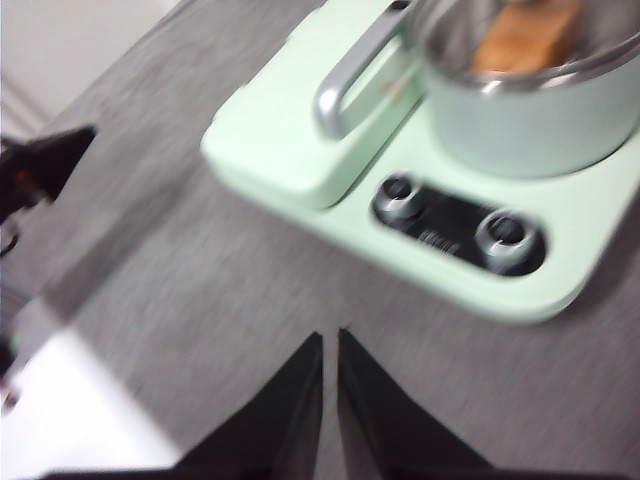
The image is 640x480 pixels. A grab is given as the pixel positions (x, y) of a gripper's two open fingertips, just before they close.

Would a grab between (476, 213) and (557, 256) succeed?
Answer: Yes

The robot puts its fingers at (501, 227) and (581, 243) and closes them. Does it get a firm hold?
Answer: No

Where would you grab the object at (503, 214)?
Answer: [[464, 245], [555, 241]]

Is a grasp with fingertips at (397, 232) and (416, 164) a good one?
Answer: No

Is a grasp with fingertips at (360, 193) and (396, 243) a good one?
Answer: No

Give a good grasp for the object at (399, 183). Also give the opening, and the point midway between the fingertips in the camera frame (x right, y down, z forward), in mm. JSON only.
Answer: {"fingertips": [[396, 166], [406, 240]], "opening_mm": 73, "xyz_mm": [56, -29, 348]}

